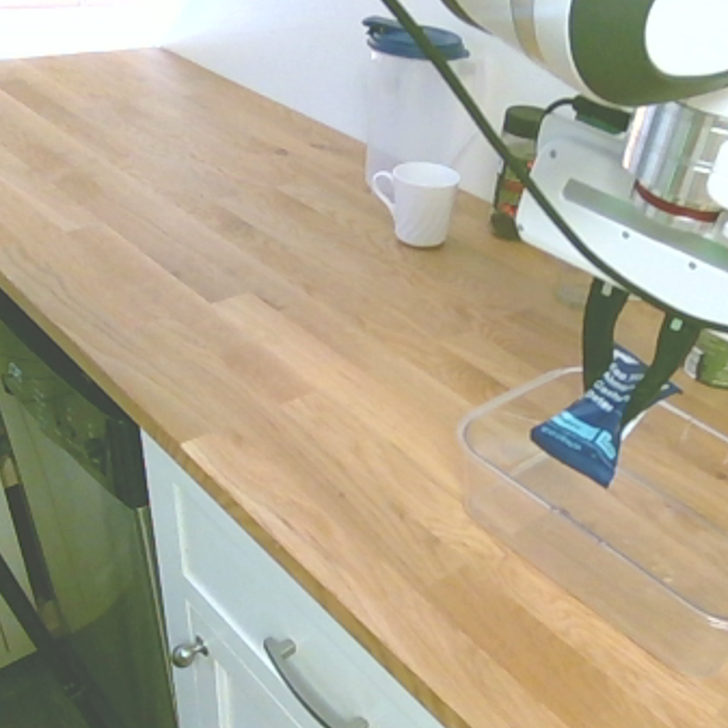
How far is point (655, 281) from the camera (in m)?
0.51
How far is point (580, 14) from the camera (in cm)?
34.4
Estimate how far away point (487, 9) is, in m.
0.41
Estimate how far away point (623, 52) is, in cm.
35.0
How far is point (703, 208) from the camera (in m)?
0.46
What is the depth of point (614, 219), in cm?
50.6
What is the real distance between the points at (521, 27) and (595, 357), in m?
0.24
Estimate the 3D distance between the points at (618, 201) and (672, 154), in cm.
6.4
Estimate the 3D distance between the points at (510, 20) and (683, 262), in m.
0.17
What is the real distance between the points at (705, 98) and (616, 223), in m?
0.10
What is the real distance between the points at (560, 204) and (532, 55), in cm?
13.3
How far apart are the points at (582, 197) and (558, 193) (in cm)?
1.6
